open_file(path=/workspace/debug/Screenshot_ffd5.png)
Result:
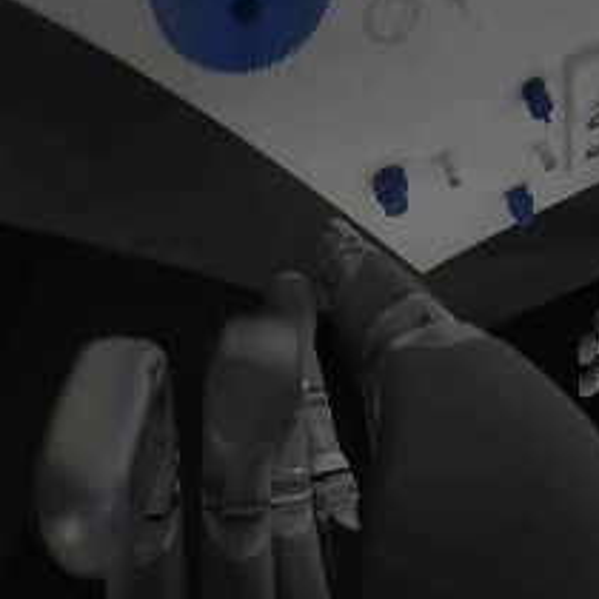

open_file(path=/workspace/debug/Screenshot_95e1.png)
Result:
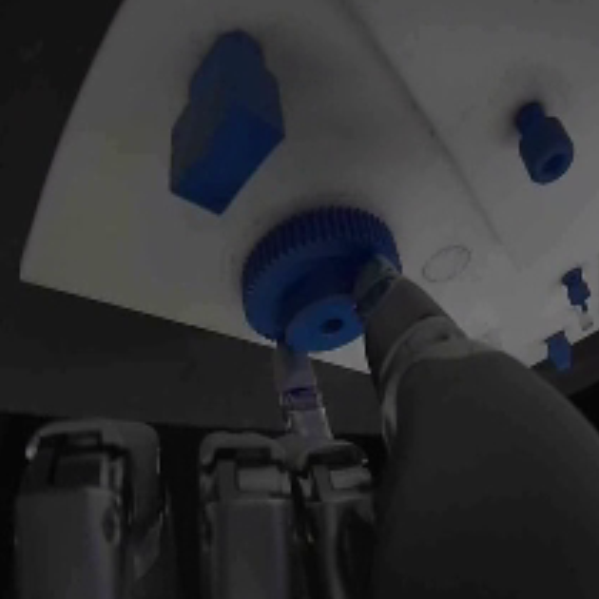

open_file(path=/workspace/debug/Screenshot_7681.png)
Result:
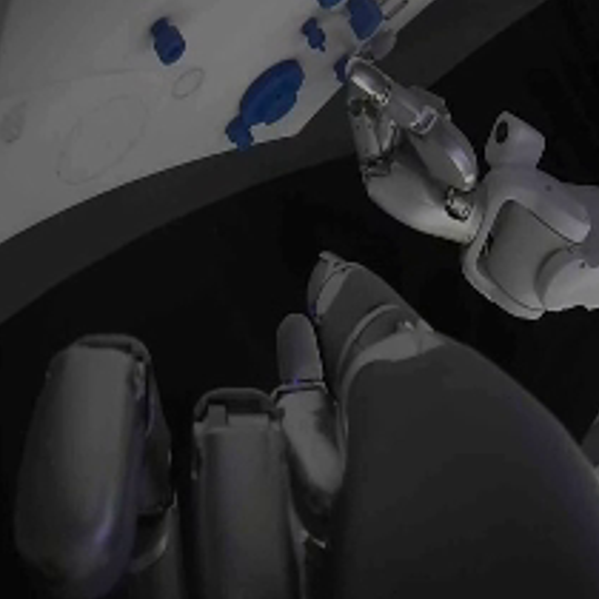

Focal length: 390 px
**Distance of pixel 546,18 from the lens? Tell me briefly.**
Estimated at 90.1 centimetres.

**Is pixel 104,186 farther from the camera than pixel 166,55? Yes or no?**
yes

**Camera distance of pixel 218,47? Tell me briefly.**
About 22.5 centimetres from the camera.

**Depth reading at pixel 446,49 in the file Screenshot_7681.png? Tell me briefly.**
56.2 centimetres or so.

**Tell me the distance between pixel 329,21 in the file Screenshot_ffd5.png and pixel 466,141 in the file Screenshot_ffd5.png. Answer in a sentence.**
I get 12.1 centimetres.

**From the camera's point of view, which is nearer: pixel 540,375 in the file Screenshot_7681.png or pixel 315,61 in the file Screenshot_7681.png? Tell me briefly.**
Pixel 315,61 in the file Screenshot_7681.png.

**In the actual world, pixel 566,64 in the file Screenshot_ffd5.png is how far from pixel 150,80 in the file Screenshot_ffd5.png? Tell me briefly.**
Somewhere around 21.2 centimetres.

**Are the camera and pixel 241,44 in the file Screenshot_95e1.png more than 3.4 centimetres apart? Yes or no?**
yes

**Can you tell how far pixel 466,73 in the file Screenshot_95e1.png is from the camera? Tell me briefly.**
Looks like 7.9 centimetres.

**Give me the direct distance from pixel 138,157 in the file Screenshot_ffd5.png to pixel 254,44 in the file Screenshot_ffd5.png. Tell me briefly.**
8.7 centimetres

